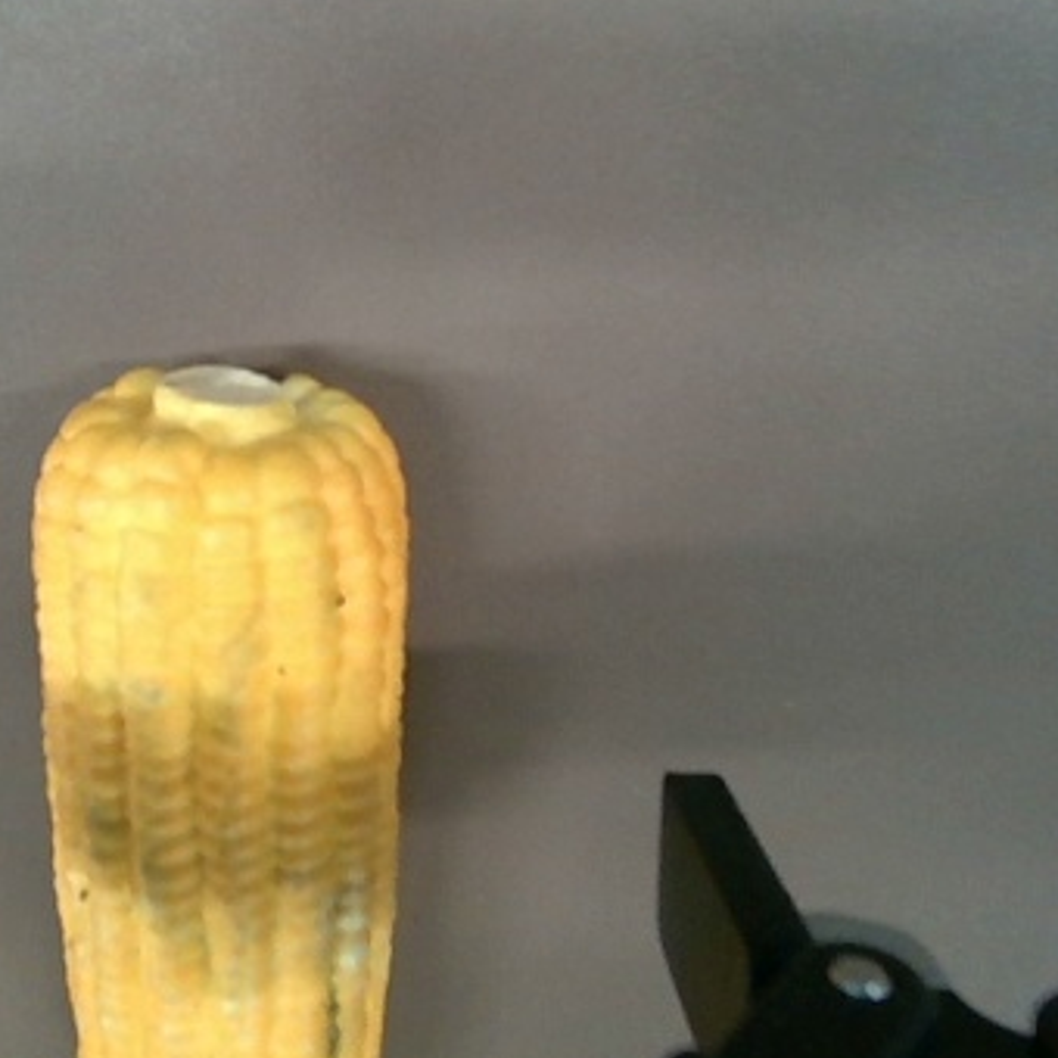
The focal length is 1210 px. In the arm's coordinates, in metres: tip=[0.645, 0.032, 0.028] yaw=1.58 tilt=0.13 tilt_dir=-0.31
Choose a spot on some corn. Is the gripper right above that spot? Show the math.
Corn: at (222, 667)
Spot straight below the gripper: (317, 801)
Error right in the picture ≈ -0.009 m
Error up in the picture ≈ 0.029 m
Picture right, in the arm's axes = (cos(yaw), sin(yaw)) = (cos(1.58), sin(1.58)) = (-0.009, 1.000)
Picture up, in the arm's axes = (-sin(yaw), cos(yaw)) = (-1.000, -0.009)
Move = error right × picture right + error up × picture up = -0.009 × (-0.009, 1.000) + 0.029 × (-1.000, -0.009) = (-0.029, -0.009) m
New position = tip + move = (0.645, 0.032) + (-0.029, -0.009) = (0.616, 0.023) m
Distance to move = √((-0.029)² + (-0.009)²) = 0.030 m
Lined up (within 0.02 m)? 0.030 ≥ 0.02, so no
